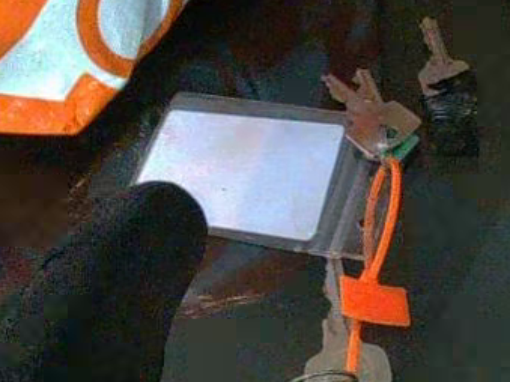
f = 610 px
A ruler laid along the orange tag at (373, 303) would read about 2 cm.
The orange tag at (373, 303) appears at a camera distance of 20 cm.
